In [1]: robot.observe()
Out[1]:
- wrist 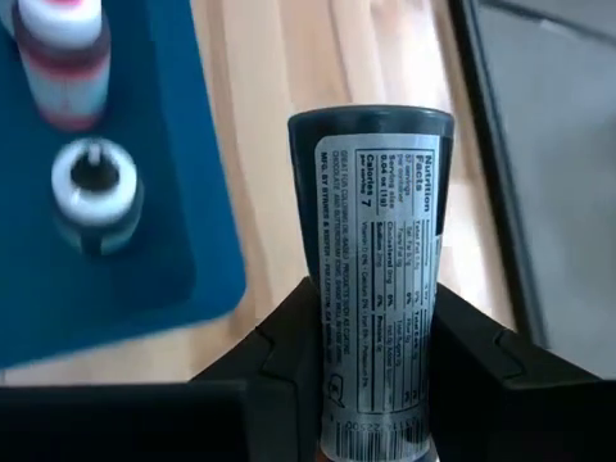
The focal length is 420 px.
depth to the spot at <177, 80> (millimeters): 237
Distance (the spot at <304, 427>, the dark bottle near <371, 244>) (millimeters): 32
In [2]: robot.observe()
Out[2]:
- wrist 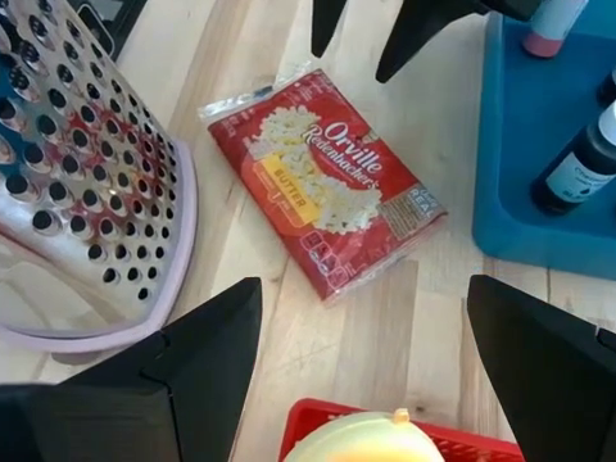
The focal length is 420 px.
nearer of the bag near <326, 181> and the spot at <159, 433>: spot at <159, 433>
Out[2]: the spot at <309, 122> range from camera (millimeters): 314
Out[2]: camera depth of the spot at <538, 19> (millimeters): 329
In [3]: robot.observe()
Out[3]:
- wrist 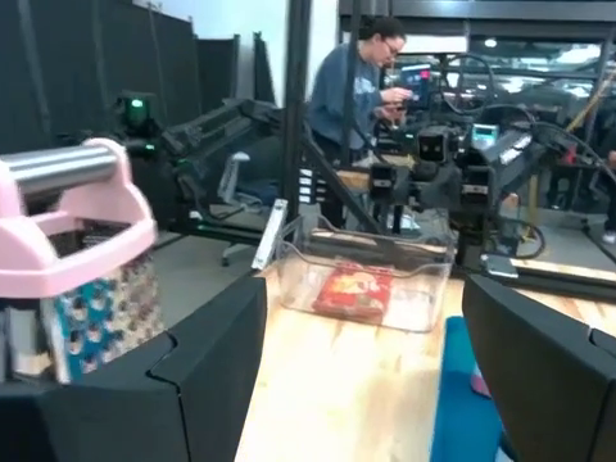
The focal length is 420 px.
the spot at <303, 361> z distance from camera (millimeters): 494
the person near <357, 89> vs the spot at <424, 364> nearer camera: spot at <424, 364>
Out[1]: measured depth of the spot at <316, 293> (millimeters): 90
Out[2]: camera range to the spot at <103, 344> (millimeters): 242
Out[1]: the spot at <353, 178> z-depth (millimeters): 72
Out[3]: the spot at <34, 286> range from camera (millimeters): 213
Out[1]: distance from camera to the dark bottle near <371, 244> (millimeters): 73
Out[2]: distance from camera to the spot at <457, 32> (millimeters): 365
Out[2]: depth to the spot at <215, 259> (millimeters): 290
